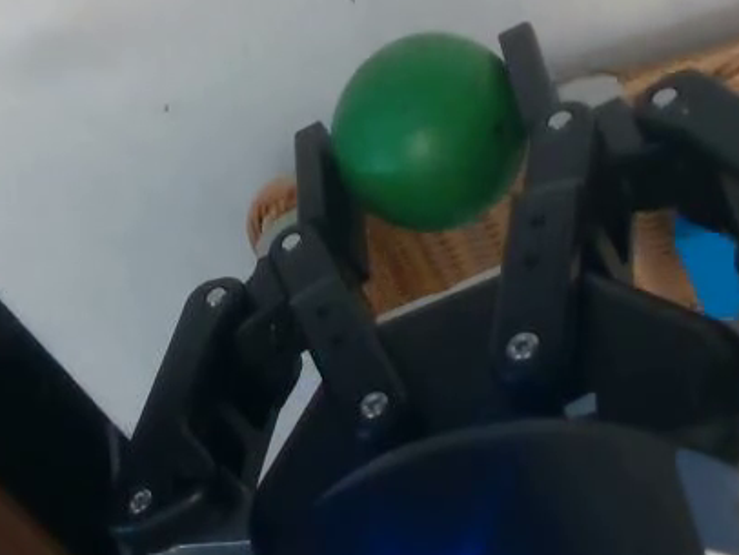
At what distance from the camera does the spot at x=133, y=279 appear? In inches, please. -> approx. 24.4 inches
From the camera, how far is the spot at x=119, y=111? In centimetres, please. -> approx. 53.3 centimetres
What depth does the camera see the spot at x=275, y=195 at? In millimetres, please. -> approx. 471 millimetres
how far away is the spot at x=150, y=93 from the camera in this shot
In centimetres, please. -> approx. 52.2 centimetres
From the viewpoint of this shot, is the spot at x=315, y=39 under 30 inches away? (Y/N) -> Y
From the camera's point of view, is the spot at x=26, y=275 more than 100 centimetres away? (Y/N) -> N
